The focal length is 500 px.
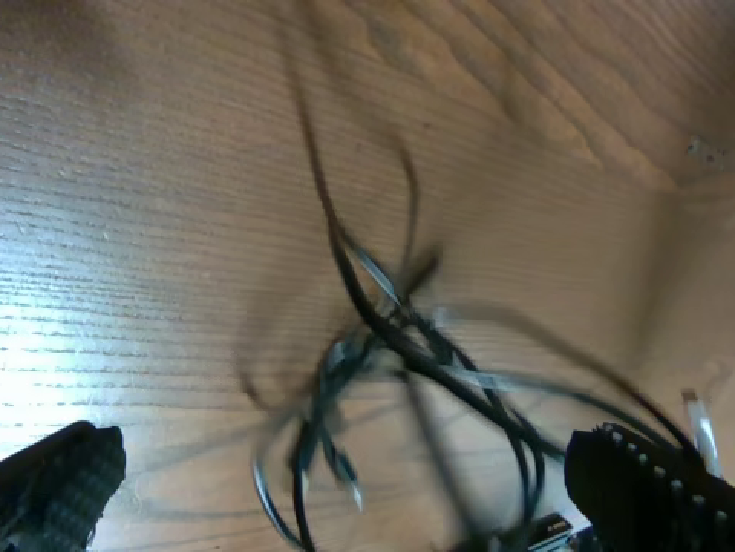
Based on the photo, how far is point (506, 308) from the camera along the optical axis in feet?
1.131

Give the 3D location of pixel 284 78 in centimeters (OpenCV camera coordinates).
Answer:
(-3.2, -7.4, 18.7)

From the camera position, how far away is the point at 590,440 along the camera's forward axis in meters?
0.101

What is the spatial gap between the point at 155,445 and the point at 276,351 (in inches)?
2.76

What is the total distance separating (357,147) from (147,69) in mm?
91

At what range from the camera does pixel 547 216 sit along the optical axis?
12.81 inches

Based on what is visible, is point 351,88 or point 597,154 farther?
point 597,154

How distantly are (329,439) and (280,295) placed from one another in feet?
0.374

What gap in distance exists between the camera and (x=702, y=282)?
0.548 metres

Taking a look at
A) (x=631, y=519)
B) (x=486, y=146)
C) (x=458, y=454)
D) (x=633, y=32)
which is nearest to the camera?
(x=631, y=519)

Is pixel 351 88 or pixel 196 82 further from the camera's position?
pixel 351 88

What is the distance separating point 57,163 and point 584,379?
464 millimetres

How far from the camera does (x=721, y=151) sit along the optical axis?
0.430 m

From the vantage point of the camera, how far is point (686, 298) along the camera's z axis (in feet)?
1.777

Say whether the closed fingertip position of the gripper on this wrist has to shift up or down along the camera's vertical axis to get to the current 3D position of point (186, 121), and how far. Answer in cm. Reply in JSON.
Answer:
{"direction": "up", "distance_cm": 8.8}

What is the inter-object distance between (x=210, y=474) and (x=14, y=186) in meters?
0.171

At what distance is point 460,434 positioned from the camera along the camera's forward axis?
389 mm

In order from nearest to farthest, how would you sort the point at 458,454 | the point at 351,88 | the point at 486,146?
1. the point at 351,88
2. the point at 486,146
3. the point at 458,454

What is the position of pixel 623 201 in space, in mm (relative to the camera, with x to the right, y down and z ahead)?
(189, -55, 373)

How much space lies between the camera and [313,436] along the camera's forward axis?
289 mm

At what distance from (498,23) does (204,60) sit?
141 millimetres

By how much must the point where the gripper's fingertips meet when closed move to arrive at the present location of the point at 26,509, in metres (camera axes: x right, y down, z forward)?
(-0.047, 0.002, -0.022)

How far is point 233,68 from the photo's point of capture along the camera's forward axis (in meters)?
0.175

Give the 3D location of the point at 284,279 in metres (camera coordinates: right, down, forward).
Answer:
(-0.039, 0.002, 0.228)

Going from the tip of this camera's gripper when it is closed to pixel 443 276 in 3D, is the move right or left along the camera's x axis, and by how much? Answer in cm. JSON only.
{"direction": "right", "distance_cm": 4.8}

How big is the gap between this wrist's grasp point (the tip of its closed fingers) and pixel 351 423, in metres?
0.217

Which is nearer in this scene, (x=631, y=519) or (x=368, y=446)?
(x=631, y=519)
